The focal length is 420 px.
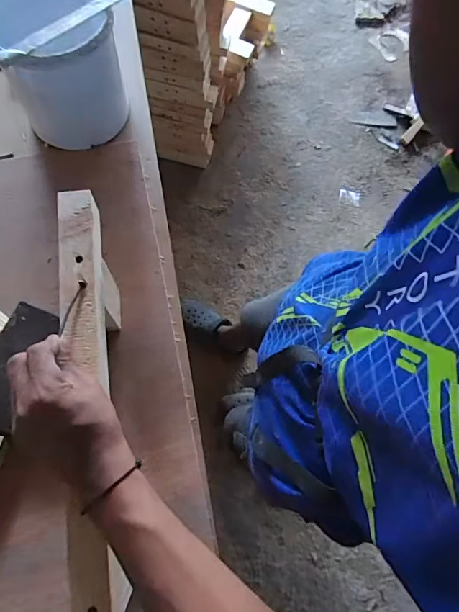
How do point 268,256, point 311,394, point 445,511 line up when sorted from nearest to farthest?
point 445,511 < point 311,394 < point 268,256

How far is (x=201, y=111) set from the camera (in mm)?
1313

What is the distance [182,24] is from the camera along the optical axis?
986mm

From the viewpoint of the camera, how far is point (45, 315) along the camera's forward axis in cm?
59.6

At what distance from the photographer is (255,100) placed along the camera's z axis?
1682mm

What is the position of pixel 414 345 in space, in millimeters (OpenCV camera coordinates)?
(108, 22, 253)

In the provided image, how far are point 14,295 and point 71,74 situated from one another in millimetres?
334

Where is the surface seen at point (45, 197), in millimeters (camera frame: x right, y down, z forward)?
(-302, -179, 667)

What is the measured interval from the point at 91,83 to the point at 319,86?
147.1 centimetres

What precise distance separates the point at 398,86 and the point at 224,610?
6.702 ft

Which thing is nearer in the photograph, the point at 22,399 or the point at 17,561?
the point at 22,399

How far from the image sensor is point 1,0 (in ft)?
1.80

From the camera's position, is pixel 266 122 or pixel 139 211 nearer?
pixel 139 211

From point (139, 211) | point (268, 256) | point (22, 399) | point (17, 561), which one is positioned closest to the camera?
point (22, 399)

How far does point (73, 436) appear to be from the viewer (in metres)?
0.34

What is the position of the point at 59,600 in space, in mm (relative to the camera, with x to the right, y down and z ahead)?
(-215, 365, 554)

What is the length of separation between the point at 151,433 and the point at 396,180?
149.0 centimetres

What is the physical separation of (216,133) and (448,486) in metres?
1.63

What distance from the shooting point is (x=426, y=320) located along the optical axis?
253 mm

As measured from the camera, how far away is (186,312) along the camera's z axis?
1.41 m

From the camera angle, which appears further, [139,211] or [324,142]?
[324,142]

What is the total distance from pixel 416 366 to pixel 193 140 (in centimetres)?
137.9

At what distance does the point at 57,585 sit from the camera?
1.836 feet
